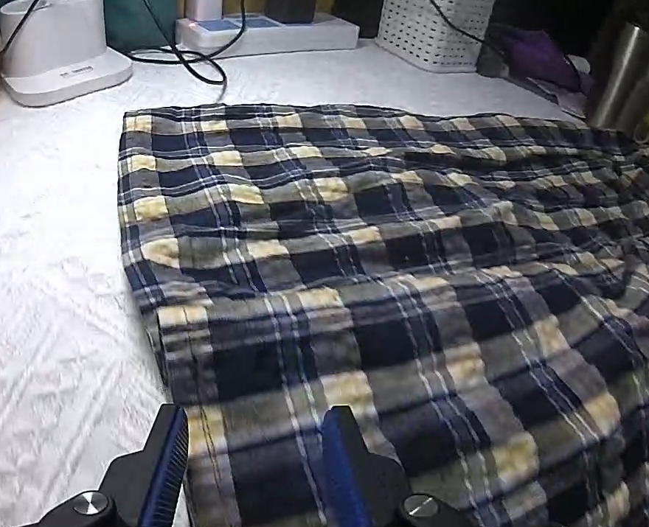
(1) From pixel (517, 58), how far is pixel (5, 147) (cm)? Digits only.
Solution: 58.2
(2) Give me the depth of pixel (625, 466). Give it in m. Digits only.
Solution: 0.145
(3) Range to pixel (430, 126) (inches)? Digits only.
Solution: 12.8
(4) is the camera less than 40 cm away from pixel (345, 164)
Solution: Yes.
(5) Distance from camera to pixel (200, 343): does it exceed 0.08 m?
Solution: Yes.
